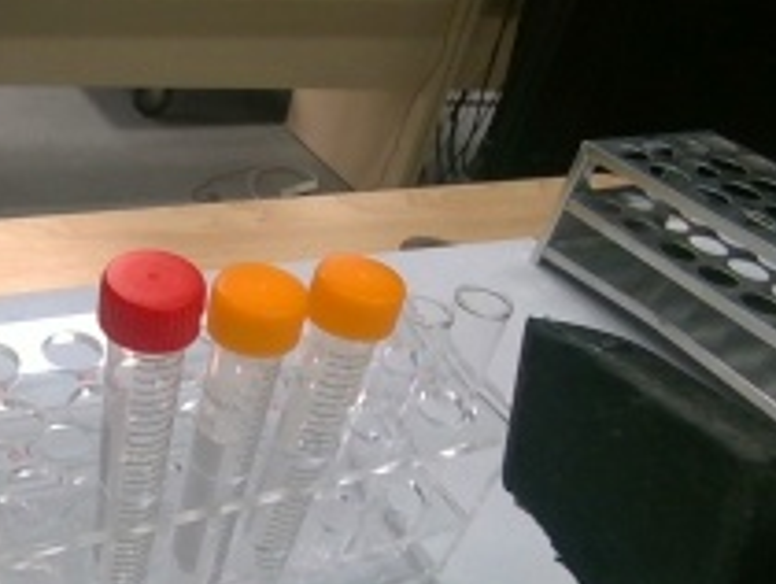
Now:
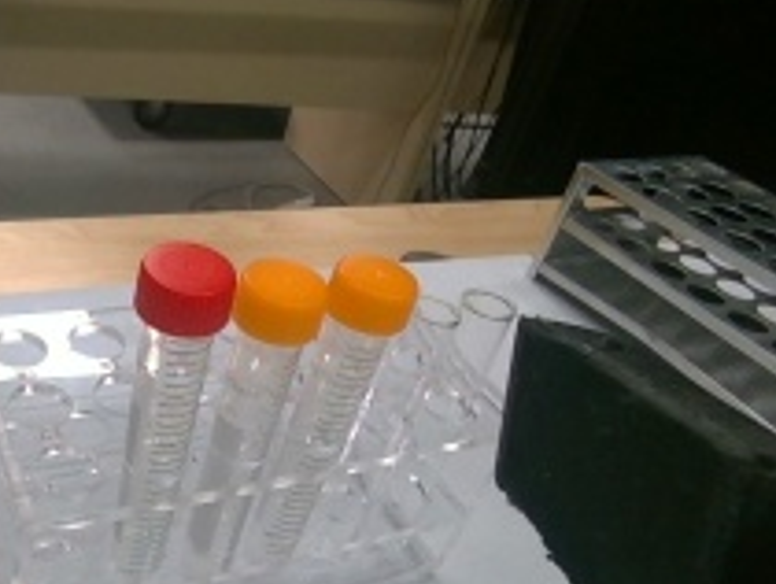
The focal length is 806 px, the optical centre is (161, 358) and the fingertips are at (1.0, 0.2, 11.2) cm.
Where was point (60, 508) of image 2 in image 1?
[35, 532]
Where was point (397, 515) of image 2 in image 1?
[396, 522]
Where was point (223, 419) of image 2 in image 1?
[202, 434]
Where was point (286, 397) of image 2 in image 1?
[268, 409]
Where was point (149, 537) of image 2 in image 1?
[130, 559]
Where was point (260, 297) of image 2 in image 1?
[234, 307]
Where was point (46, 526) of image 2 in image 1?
[19, 552]
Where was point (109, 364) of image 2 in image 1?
[85, 374]
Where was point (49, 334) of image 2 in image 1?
[22, 344]
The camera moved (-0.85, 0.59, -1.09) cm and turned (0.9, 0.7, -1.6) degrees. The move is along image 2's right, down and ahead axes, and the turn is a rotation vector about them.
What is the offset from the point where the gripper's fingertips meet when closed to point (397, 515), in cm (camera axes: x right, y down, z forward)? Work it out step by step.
In image 1: (396, 522)
Lens distortion: small
Corrected for the turn = (396, 522) rotated by (-0.9, -0.7, 1.6) degrees = (381, 541)
Parallax in y = 541 - 515 = 26 px
Pixels from centre = 541 - 358 = 183 px
Depth = (focal length × move down - pixels from centre × move ahead) / parallax = (806 × 0.59 - 183 × (-1.09)) / 26 = (475.54 - (-199.47)) / 26 = 675.01 / 26 = 26.0 cm
Right of the camera = (x - centre x) × depth / focal length = (397 - 161) × 26.0 / 806 = 7.6 cm
Down from the camera = (y - centre y) × depth / focal length = (515 - 358) × 26.0 / 806 = 5.1 cm
Offset = (right, down, depth) - fingertips = (7.6, 5.1, 26.0) - (1.0, 0.2, 11.2) = (6.6, 4.9, 14.8) cm
Between the fingers? no
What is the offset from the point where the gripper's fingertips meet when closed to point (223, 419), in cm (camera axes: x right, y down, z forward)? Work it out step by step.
In image 1: (202, 434)
Lens distortion: small
Corrected for the turn = (202, 434) rotated by (-0.9, -0.7, 1.6) degrees = (190, 448)
Parallax in x = 190 - 223 = -33 px
Pixels from centre = 190 - 161 = 29 px
Depth = (focal length × move right - pixels from centre × move ahead) / parallax = (806 × (-0.85) - 29 × (-1.09)) / (-33) = (-685.1 - (-31.61)) / (-33) = -653.49 / (-33) = 19.8 cm
Right of the camera = (x - centre x) × depth / focal length = (223 - 161) × 19.8 / 806 = 1.5 cm
Down from the camera = (y - centre y) × depth / focal length = (419 - 358) × 19.8 / 806 = 1.5 cm
Offset = (right, down, depth) - fingertips = (1.5, 1.5, 19.8) - (1.0, 0.2, 11.2) = (0.5, 1.3, 8.6) cm
Between the fingers? no
